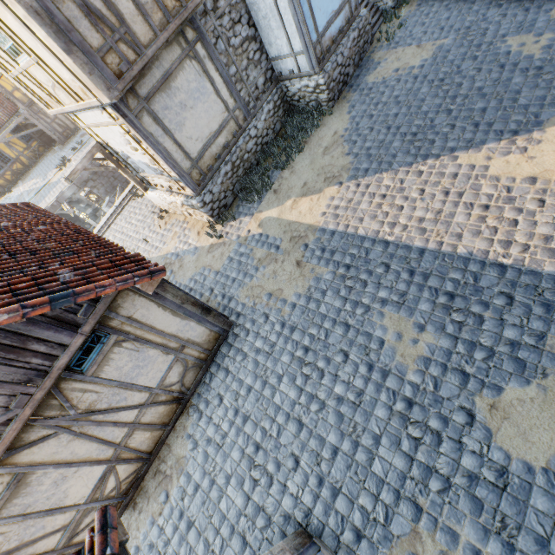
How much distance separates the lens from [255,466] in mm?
5023

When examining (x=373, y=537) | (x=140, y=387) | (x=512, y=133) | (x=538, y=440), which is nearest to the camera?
(x=538, y=440)

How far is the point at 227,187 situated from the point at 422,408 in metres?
7.53

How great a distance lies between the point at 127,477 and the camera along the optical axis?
5.53m

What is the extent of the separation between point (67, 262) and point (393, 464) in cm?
565

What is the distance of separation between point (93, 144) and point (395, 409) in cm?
1030

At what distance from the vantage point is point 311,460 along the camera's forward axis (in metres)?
4.68

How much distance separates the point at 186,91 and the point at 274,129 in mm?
3276

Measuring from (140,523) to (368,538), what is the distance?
14.5ft

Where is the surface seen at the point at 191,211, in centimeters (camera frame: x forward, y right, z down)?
(893, -278, -213)

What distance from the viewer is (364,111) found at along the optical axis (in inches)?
324

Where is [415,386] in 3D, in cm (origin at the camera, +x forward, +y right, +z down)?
(452, 225, 177)

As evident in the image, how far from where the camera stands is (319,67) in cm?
830

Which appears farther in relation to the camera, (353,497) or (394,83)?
(394,83)

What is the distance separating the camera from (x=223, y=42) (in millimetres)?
7453

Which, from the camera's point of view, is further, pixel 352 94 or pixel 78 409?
pixel 352 94

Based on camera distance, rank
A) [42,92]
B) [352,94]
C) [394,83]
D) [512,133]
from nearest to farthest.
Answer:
1. [512,133]
2. [42,92]
3. [394,83]
4. [352,94]

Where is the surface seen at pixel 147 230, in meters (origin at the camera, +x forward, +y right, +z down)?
(10.52, -4.92, -1.79)

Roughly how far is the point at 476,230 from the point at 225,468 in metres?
6.55

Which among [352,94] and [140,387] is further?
[352,94]

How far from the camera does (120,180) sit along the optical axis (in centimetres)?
1866

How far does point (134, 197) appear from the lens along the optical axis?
12258 mm

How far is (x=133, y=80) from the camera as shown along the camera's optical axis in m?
5.68
